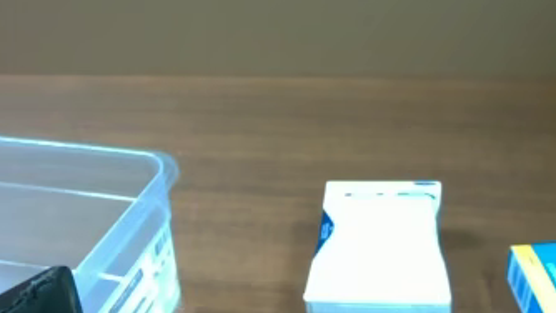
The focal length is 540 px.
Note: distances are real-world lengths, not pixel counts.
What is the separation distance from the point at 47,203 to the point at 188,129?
0.671 feet

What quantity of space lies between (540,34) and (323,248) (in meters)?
0.393

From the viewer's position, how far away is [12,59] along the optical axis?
0.700 metres

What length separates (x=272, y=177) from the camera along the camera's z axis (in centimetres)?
46.9

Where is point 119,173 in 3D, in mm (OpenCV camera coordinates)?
(-90, 9, 331)

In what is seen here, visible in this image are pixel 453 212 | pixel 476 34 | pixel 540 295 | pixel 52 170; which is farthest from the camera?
pixel 476 34

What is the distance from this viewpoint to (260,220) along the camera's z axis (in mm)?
422

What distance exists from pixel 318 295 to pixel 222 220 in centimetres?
14.2

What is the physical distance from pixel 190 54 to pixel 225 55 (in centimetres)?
4.2

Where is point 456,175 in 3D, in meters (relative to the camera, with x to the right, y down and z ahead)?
(0.151, 0.016, 0.444)

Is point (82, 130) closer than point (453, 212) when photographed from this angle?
No

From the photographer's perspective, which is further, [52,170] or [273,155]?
[273,155]

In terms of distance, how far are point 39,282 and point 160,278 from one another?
9.34 inches

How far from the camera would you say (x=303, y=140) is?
51.5 cm

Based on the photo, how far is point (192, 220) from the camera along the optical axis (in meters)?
0.431

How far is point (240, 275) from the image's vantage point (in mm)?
375

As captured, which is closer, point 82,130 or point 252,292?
point 252,292

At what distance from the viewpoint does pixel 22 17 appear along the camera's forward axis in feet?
2.182

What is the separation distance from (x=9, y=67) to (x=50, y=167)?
0.427 m

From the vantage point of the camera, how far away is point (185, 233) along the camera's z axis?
1.372 ft

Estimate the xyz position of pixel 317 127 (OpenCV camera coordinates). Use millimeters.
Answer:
(40, -29, 535)

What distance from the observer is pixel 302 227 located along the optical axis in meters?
0.411

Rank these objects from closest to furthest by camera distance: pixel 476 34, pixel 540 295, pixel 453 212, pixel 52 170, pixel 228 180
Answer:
pixel 540 295
pixel 52 170
pixel 453 212
pixel 228 180
pixel 476 34
